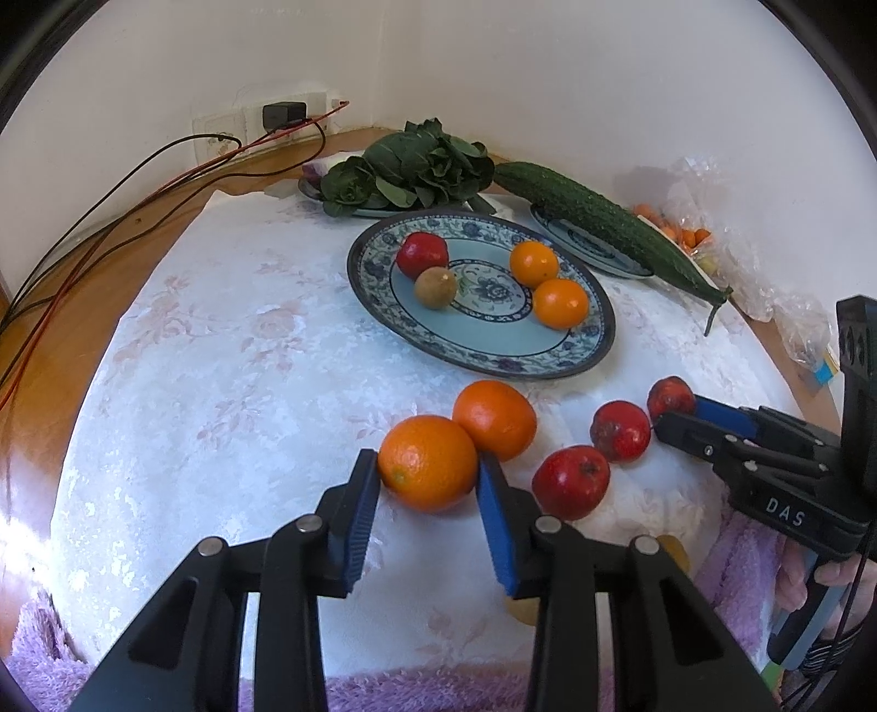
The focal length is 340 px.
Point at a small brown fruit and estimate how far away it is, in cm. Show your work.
Location: (437, 282)
Edges: (421, 303), (452, 272)
Span in pixels = sqrt((452 - 421)^2 + (303 - 272)^2) = 44 px
True span: about 2.4 cm
Depth = focal length * true span / span in pixels = 340 * 2.4 / 44 = 18.5 cm
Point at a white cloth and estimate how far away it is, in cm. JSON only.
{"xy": [245, 379], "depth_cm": 14.9}
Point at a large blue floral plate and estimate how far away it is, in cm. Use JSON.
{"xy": [491, 332], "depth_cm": 18.7}
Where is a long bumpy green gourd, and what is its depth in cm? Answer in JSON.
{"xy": [564, 199], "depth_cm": 27.7}
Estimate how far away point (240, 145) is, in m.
0.371
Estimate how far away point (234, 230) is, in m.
0.239
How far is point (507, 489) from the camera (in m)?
0.094
